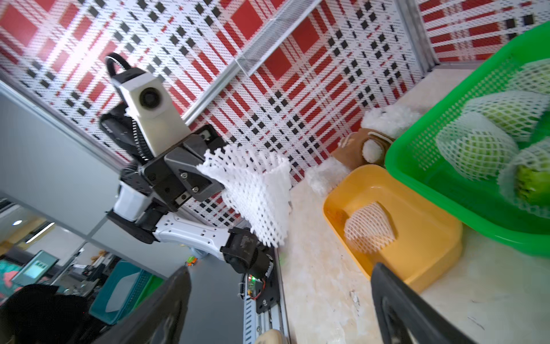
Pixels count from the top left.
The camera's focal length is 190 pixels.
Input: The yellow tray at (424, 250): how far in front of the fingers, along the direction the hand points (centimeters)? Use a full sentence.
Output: The approach-axis offset between the TCP and the yellow tray at (424, 250) is 17.5 cm.
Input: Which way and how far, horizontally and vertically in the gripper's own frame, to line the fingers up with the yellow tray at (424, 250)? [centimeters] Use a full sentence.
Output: To line the gripper up with the yellow tray at (424, 250) in its own frame, it should move 24.9 cm to the right and 17.3 cm down.
